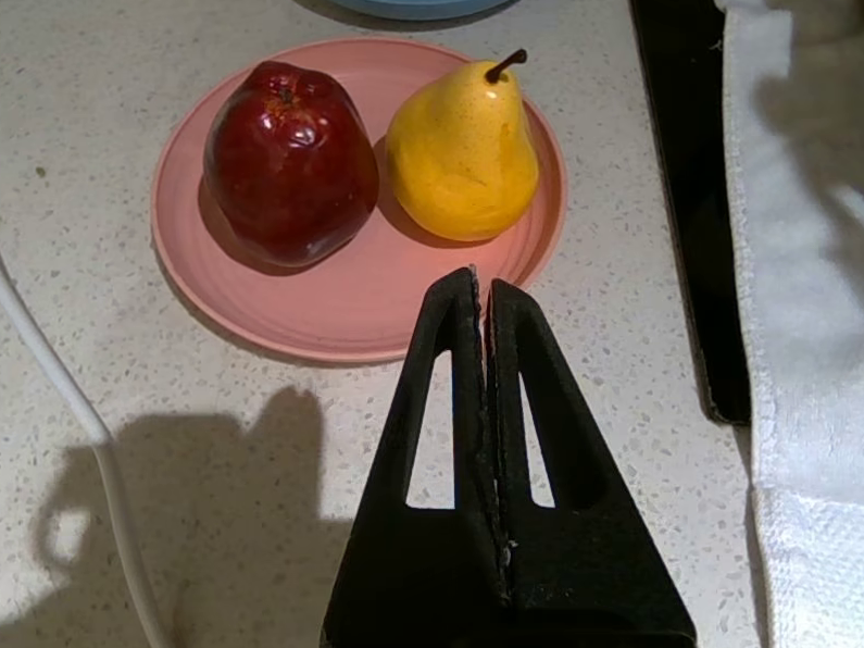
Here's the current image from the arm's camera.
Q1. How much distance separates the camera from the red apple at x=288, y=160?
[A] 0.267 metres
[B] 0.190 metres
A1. A

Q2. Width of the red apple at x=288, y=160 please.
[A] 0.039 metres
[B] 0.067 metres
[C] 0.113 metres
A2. B

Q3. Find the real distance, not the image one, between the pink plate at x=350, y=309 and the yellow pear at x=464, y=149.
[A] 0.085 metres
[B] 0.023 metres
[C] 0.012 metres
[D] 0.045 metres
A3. A

